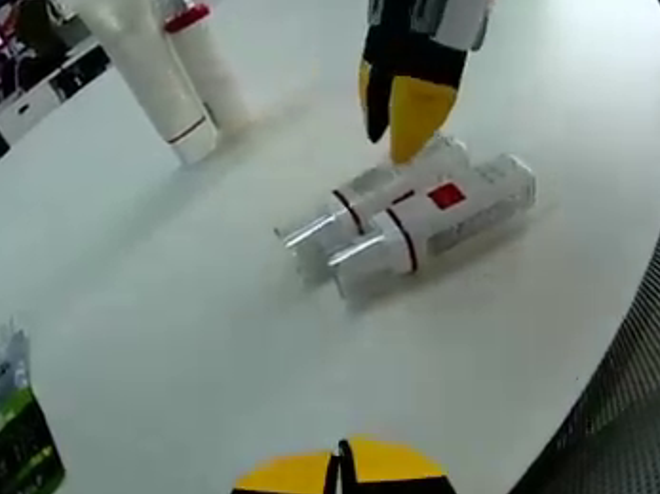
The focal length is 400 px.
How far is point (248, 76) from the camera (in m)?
0.455
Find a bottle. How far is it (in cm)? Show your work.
Position in the image: (482, 196)
Edge pixels: (416, 196), (447, 251)
Size in pixels = sqrt((447 - 416)^2 + (251 - 196)^2) = 63 px
True size: about 3.1 cm
Depth = focal length * true size / size in pixels = 400 * 3.1 / 63 = 19.7 cm
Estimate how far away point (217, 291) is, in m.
0.240
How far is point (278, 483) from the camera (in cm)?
7.9
